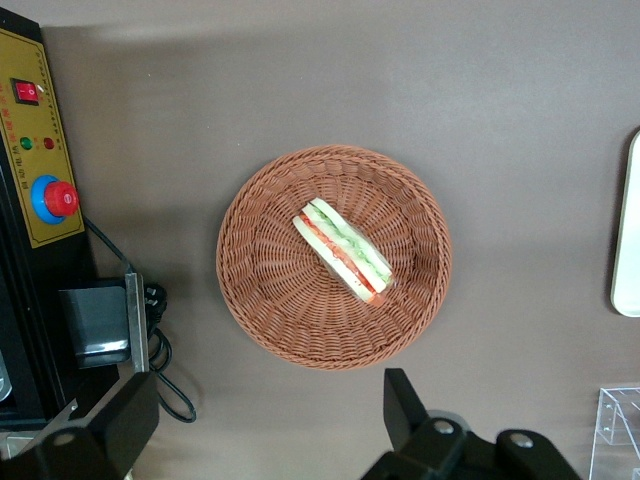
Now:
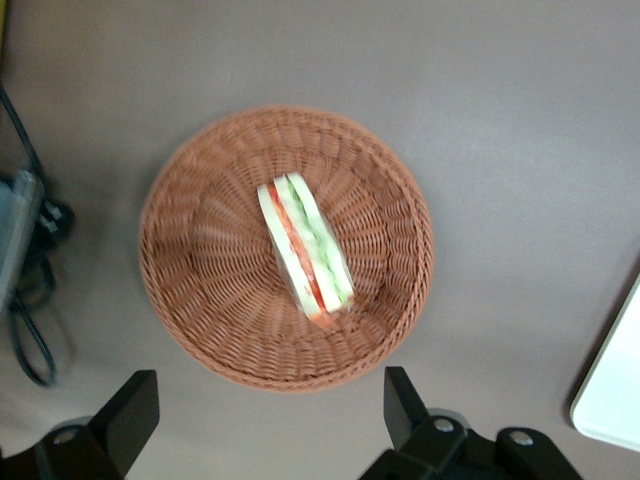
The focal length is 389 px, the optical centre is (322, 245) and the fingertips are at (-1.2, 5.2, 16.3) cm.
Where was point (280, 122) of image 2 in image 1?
[290, 165]
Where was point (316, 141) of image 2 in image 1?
[322, 168]
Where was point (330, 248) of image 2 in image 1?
[363, 245]
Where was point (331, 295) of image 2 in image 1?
[376, 280]
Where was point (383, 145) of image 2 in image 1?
[374, 153]
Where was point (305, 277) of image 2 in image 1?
[352, 274]
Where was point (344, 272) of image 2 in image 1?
[380, 260]
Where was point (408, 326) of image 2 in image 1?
[445, 281]
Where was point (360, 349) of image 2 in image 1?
[415, 312]
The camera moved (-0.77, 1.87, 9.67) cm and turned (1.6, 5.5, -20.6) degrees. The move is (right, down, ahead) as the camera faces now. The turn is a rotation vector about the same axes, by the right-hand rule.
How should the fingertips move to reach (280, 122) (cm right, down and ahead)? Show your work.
Same point in image 1: (290, 165)
Lens distortion: small
Without the rotation = (290, 165) rotated by (-1.6, -5.5, 20.6) degrees = (282, 163)
Disparity in y = 163 - 122 = 41 px
Pixels from centre = 163 - 245 = -82 px
Depth = (focal length * move down - pixels from centre * move ahead) / disparity = (389 * 1.87 - (-82) * 9.67) / 41 = (727.43 - (-792.94)) / 41 = 1520.37 / 41 = 37.1 cm
Right of the camera = (x - centre x) * depth / focal length = (280 - 322) * 37.1 / 389 = -4.0 cm
Down from the camera = (y - centre y) * depth / focal length = (122 - 245) * 37.1 / 389 = -11.7 cm
Offset = (right, down, depth) - fingertips = (-4.0, -11.7, 37.1) - (-1.2, 5.2, 16.3) = (-2.8, -16.9, 20.8) cm
Would closing now pinch that exact spot? no
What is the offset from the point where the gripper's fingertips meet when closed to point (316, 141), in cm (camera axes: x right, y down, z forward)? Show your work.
Same point in image 1: (322, 168)
Lens distortion: small
Without the rotation = (322, 168) rotated by (-1.6, -5.5, 20.6) degrees = (311, 177)
Disparity in y = 177 - 141 = 36 px
Pixels from centre = 177 - 245 = -68 px
Depth = (focal length * move down - pixels from centre * move ahead) / disparity = (389 * 1.87 - (-68) * 9.67) / 36 = (727.43 - (-657.56)) / 36 = 1384.99 / 36 = 38.5 cm
Right of the camera = (x - centre x) * depth / focal length = (316 - 322) * 38.5 / 389 = -0.6 cm
Down from the camera = (y - centre y) * depth / focal length = (141 - 245) * 38.5 / 389 = -10.3 cm
Offset = (right, down, depth) - fingertips = (-0.6, -10.3, 38.5) - (-1.2, 5.2, 16.3) = (0.6, -15.5, 22.2) cm
Would closing now pinch that exact spot? no
